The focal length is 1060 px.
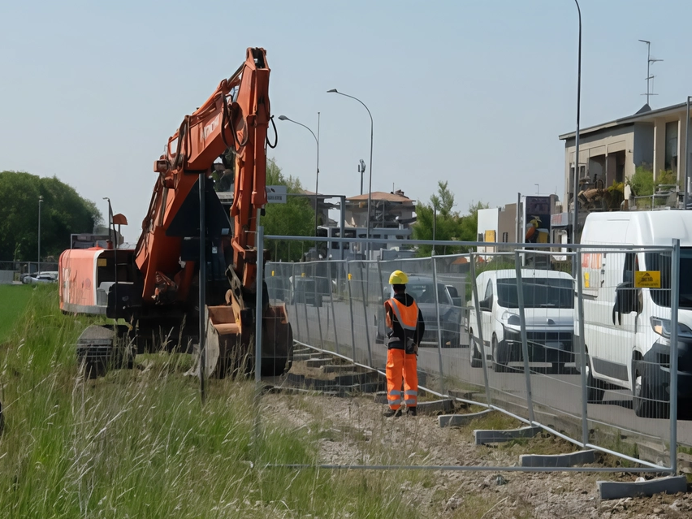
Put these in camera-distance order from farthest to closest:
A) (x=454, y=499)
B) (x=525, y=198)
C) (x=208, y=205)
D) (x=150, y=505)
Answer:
(x=525, y=198) > (x=208, y=205) > (x=454, y=499) > (x=150, y=505)

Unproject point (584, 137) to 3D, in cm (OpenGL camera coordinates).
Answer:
(1621, 828, -7234)

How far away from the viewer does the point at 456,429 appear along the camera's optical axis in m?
11.8

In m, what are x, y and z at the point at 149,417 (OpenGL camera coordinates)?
(-1.52, -1.22, -8.24)

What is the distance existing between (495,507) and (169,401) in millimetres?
3034

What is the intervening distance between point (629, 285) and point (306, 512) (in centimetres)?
456

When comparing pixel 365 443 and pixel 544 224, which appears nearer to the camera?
pixel 365 443

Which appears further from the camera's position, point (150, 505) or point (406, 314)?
point (406, 314)

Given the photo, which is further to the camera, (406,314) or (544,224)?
(544,224)

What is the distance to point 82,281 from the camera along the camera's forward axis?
19100 mm

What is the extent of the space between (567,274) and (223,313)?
542 centimetres

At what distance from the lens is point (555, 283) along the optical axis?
35.8ft

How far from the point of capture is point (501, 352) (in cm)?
1186

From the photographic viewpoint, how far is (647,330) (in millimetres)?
10039

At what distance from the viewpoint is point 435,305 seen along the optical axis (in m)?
13.1

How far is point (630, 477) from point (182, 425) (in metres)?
4.12

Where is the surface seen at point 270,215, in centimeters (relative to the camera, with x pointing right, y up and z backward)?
(-510, 298, -7210)

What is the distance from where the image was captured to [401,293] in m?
12.5

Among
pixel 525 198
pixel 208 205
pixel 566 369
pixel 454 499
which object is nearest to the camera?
pixel 454 499

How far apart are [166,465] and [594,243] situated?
10.4m

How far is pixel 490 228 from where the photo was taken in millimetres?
72804

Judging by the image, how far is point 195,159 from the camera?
1636cm

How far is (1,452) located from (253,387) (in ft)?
10.6
